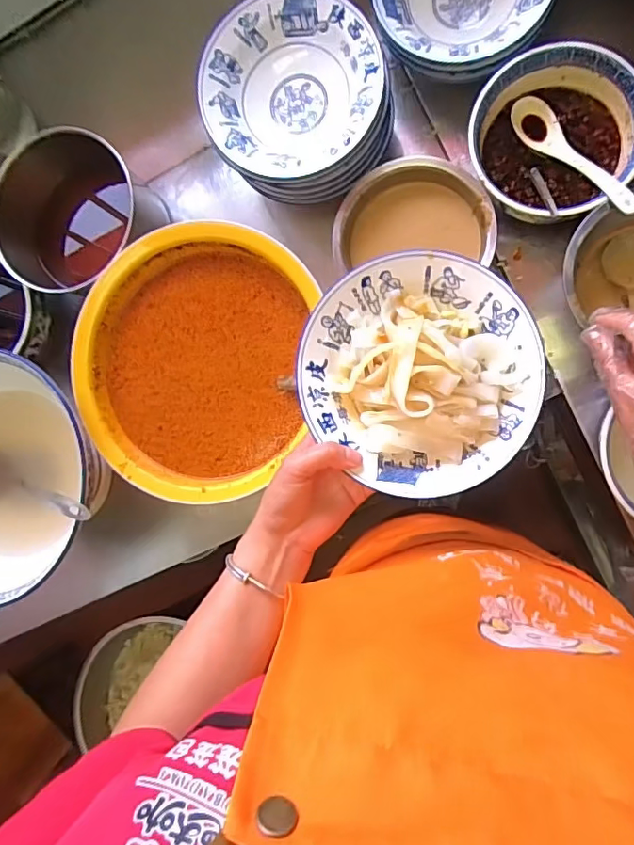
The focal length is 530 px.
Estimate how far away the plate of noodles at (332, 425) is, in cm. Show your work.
Edge pixels: (295, 375), (546, 375)
Real span ≈ 20.8 cm
Span in the image = 546 - 295 = 251 px
Distance from the camera = focal length * real span / span in the image = 530 * 20.8 / 251 = 43.9 cm
